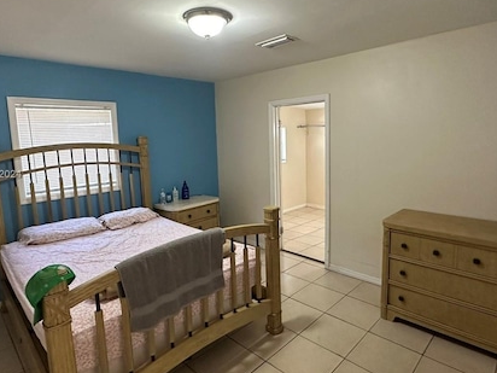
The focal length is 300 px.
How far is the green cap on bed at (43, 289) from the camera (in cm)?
124.3
